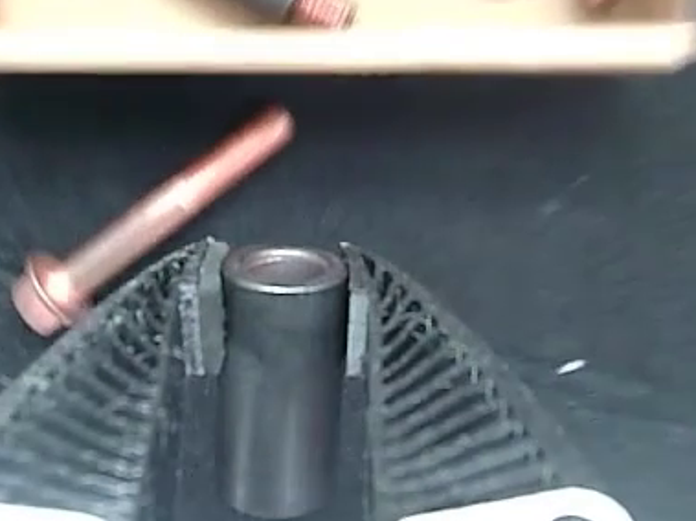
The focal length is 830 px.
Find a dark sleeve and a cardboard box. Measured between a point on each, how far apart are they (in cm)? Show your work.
Dark sleeve: at (281, 373), depth ≈ 12.3 cm
Cardboard box: at (267, 50), depth ≈ 16.6 cm
Offset in the image plane ≈ 5.3 cm
Depth offset = 16.6 - 12.3 = 4.3 cm
Straight-line distance = √(offset in the image plane² + depth offset²) = √(5.3² + 4.3²) = 6.8 cm
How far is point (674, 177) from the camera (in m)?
0.194
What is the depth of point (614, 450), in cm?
19.9
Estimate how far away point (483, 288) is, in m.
0.203
